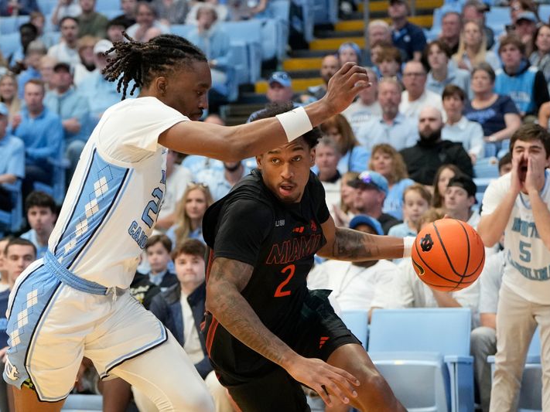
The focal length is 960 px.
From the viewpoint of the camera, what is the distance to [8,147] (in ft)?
34.9

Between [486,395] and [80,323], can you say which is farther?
[486,395]

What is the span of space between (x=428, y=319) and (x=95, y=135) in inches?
135

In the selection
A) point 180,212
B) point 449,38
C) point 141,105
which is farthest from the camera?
point 449,38

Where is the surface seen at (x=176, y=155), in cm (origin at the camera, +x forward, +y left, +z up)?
(1067, 109, 56)

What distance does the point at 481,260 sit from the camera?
15.1 ft

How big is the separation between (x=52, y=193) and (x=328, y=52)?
15.4ft

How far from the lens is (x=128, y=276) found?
4288 millimetres

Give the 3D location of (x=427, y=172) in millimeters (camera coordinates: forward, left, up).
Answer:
(9345, -1491, 325)

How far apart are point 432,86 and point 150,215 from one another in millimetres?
7254

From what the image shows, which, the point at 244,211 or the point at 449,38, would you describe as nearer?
the point at 244,211

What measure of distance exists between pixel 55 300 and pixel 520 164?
3266 millimetres

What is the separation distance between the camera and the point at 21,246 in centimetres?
772

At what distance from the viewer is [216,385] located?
6700 mm

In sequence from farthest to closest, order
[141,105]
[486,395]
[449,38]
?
[449,38], [486,395], [141,105]

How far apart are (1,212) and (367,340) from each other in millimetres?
5140

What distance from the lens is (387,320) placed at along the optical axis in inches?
275

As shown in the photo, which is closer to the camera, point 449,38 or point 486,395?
point 486,395

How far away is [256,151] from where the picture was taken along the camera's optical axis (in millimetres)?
3712

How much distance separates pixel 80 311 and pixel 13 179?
667 centimetres

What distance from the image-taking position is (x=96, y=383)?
725 cm

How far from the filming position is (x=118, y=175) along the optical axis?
4.12m

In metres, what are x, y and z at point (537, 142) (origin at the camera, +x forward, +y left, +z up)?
(6.08, -1.67, 0.40)
